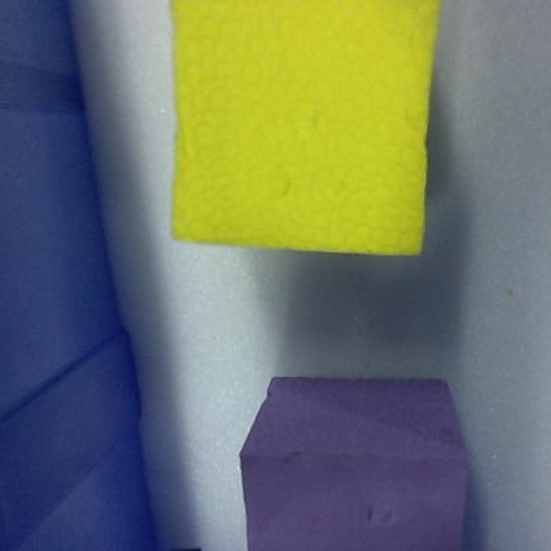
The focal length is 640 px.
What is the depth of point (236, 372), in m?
0.23
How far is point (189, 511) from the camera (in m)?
0.24
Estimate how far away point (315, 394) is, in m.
0.21
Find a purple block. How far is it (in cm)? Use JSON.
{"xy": [356, 511], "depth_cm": 17.1}
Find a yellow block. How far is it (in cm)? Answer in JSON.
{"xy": [303, 123], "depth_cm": 14.5}
